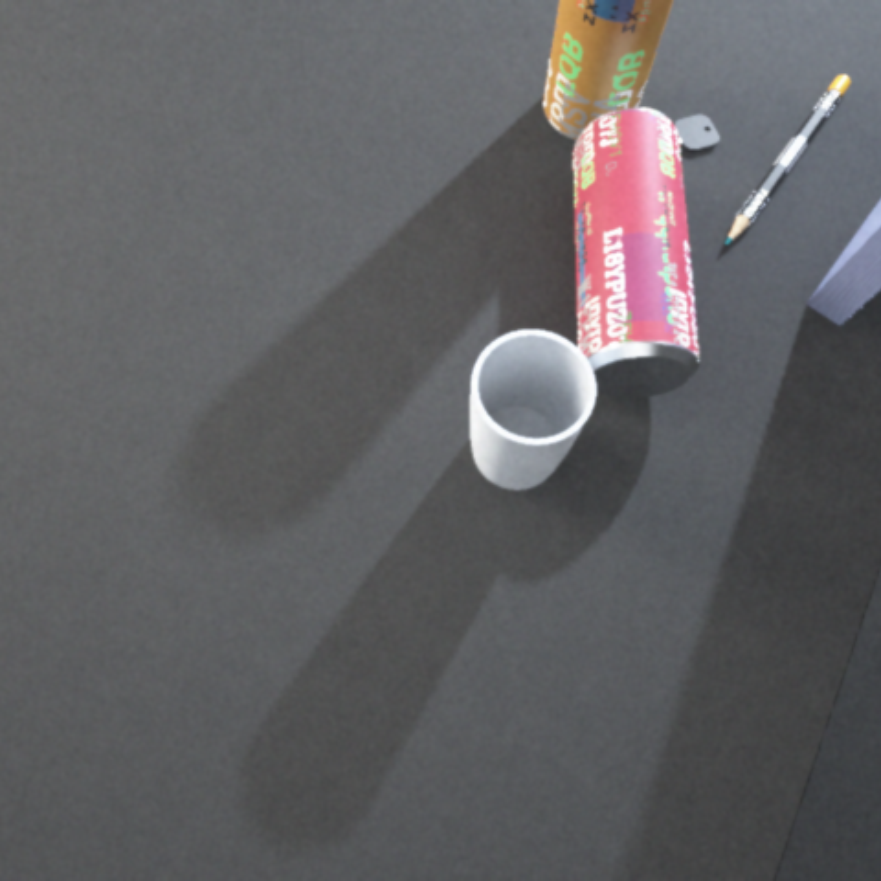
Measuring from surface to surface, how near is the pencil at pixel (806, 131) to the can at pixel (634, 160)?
Approx. 3cm
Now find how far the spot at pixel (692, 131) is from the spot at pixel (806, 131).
Approx. 6cm
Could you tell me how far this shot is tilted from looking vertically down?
Approx. 19°
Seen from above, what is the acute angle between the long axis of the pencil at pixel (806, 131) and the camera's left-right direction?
Approx. 53°
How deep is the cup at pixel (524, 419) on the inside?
Approx. 7cm
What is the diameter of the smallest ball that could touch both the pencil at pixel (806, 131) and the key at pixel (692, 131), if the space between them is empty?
Approx. 3cm
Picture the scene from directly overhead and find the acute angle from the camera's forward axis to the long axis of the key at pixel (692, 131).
Approx. 73°
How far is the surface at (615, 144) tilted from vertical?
Approx. 64°
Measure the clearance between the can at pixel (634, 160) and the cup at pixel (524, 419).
Approx. 2cm
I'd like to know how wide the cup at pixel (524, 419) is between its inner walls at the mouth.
Approx. 4cm
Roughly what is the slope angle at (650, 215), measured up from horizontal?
Approx. 5°
